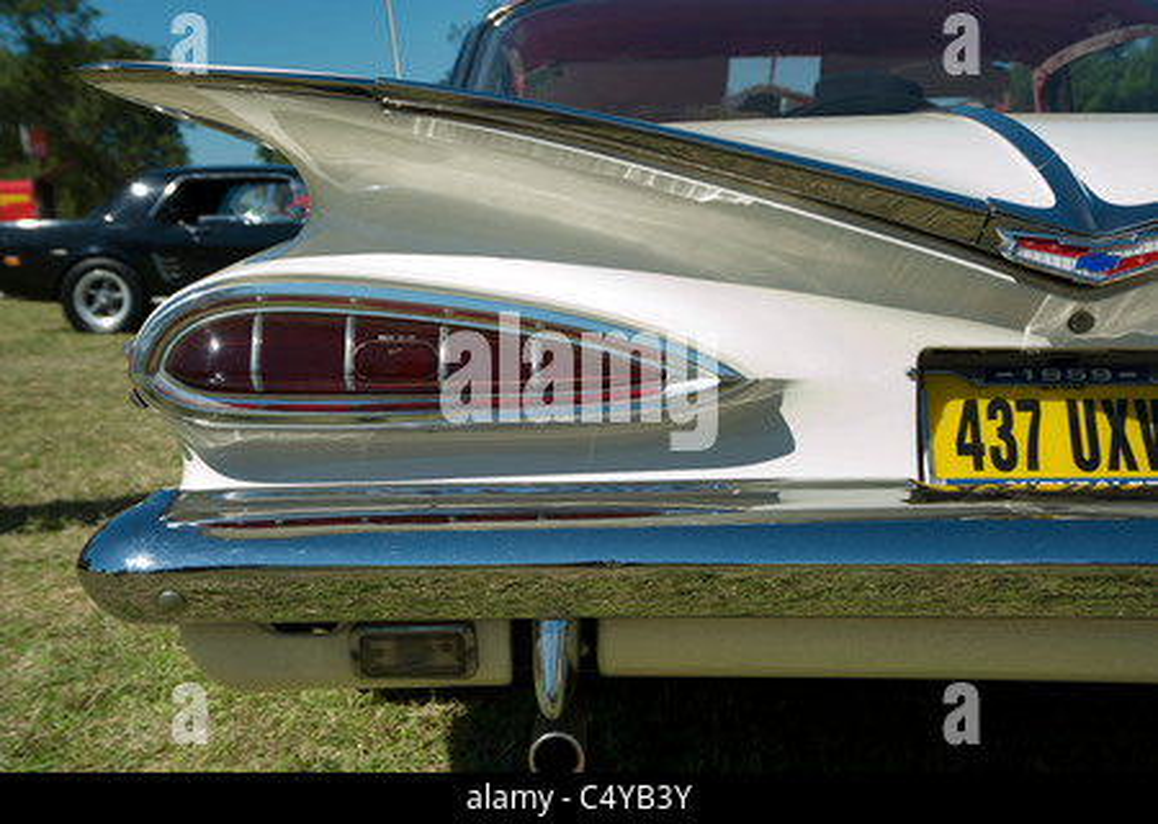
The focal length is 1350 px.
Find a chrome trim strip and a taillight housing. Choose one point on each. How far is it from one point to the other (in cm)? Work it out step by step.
Chrome trim strip: pixel (593, 140), depth ~ 126.5 cm
Taillight housing: pixel (395, 359), depth ~ 129.2 cm
Offset in the image plane ~ 27.8 cm
Depth offset = 129.2 - 126.5 = 2.7 cm
Distance = sqrt(offset in the image plane**2 + depth offset**2) = sqrt(27.8**2 + 2.7**2) = 27.9 cm
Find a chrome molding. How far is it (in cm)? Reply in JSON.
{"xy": [351, 307], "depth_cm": 128.8}
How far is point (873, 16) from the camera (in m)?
1.890
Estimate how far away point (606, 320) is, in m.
1.277
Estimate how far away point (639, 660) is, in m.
1.340
